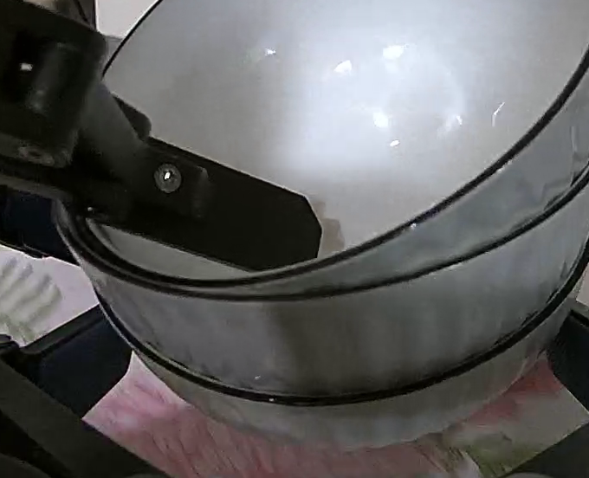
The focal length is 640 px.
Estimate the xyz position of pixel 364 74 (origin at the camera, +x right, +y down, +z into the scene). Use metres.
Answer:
(0.018, -0.042, 0.159)

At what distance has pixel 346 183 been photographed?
0.156 meters

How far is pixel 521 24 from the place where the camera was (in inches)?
5.09

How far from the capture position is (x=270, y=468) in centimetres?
28.1

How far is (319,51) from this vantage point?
16.0cm

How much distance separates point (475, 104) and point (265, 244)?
0.063 m

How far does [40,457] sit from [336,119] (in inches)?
4.60

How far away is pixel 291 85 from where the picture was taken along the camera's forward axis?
6.40 inches

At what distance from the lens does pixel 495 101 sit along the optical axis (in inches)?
5.56

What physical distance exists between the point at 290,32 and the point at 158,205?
0.244 feet

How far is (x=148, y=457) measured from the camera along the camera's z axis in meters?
0.292

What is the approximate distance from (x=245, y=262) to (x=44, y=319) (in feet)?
1.038

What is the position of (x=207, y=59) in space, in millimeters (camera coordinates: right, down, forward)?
(-22, -45, 158)

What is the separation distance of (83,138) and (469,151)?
8.9 centimetres

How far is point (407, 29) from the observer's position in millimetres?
152

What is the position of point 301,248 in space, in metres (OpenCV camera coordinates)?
(0.001, 0.002, 0.127)

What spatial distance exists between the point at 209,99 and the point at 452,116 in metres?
0.060

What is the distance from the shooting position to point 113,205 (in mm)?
101
